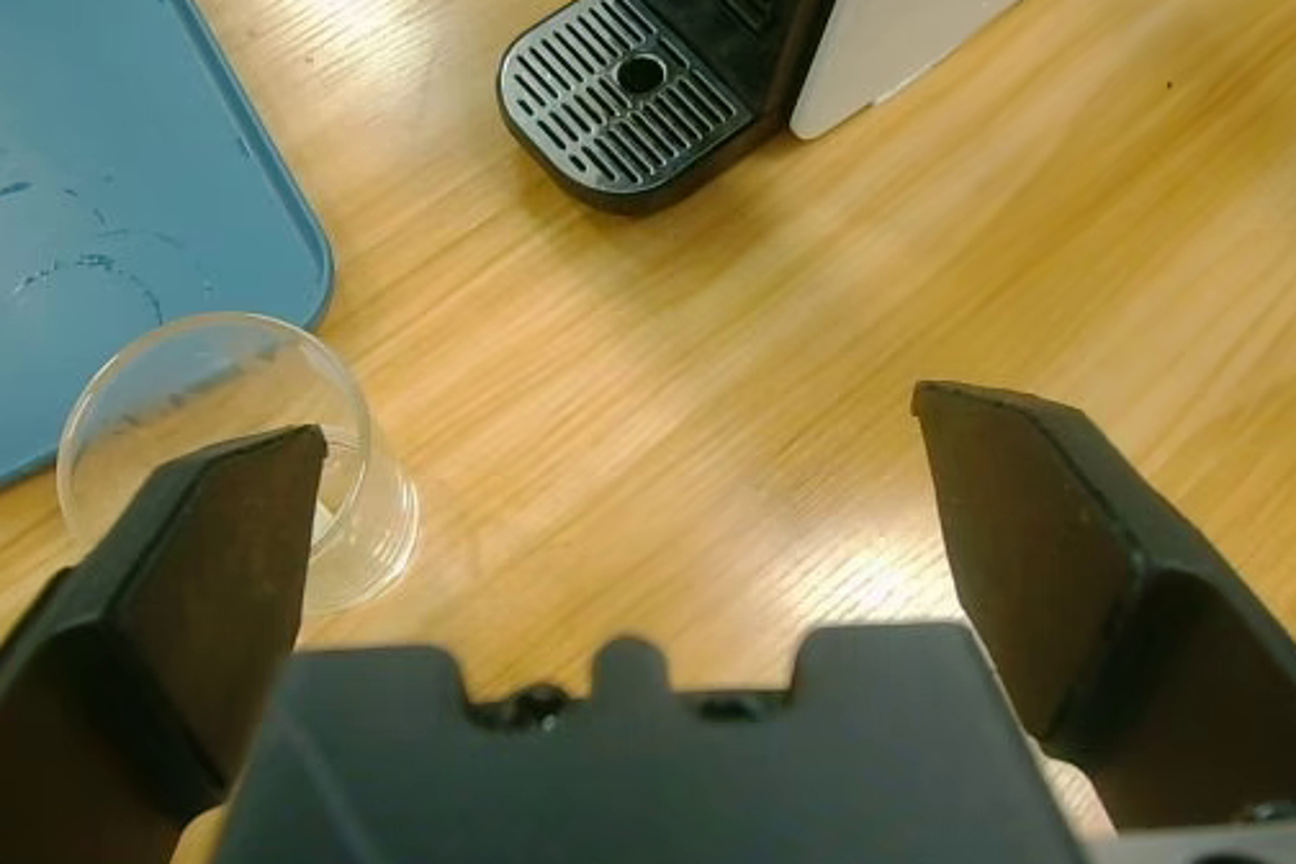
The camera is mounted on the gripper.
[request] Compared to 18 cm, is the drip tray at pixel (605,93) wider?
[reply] No
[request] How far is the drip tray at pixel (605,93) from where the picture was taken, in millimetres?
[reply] 287
